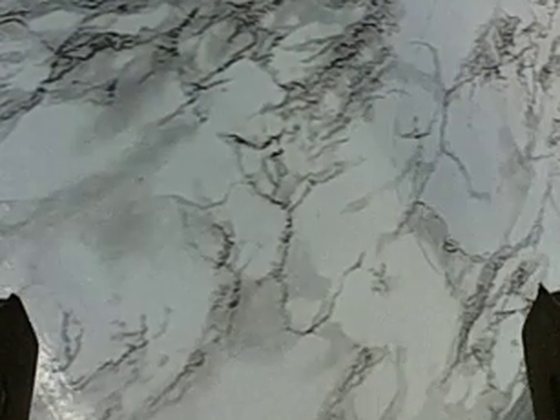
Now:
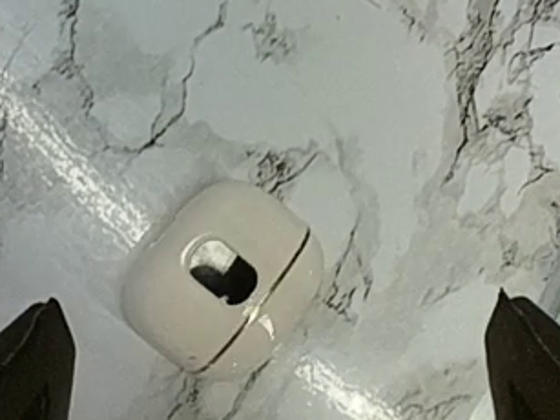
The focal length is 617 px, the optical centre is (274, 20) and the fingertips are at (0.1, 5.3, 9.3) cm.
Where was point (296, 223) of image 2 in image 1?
[367, 392]
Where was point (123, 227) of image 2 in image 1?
[283, 378]
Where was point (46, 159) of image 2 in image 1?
[254, 329]
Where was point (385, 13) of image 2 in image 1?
[437, 275]
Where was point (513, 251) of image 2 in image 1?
out of view
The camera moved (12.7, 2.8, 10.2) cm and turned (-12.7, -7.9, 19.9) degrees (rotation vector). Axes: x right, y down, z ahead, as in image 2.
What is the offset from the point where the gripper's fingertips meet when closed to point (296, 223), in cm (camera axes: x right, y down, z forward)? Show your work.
Match in image 1: (367, 392)
Lens distortion: too large to triangulate
Estimated depth ~ 16.4 cm
Right of the camera ~ 0.6 cm
Down from the camera ~ 5.6 cm
Offset = (right, down, depth) - fingertips = (0.6, 5.6, 16.4) - (0.1, 5.3, 9.3) = (0.5, 0.3, 7.1) cm
Between the fingers? no
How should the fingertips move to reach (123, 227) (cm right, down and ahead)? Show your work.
Match in image 1: (283, 378)
Lens distortion: too large to triangulate
Estimated depth ~ 16.5 cm
Right of the camera ~ -4.3 cm
Down from the camera ~ 5.9 cm
Offset = (right, down, depth) - fingertips = (-4.3, 5.9, 16.5) - (0.1, 5.3, 9.3) = (-4.4, 0.6, 7.2) cm
Between the fingers? no
